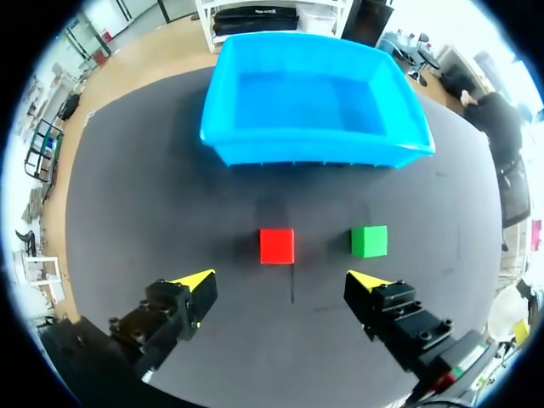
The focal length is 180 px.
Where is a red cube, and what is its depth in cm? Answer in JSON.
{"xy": [276, 241], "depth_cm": 15.2}
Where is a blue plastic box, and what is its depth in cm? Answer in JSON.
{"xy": [293, 97], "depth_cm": 20.0}
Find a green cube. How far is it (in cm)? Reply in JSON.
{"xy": [369, 240], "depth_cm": 15.5}
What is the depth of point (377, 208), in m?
0.19
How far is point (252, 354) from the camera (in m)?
0.16
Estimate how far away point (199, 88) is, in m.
0.21
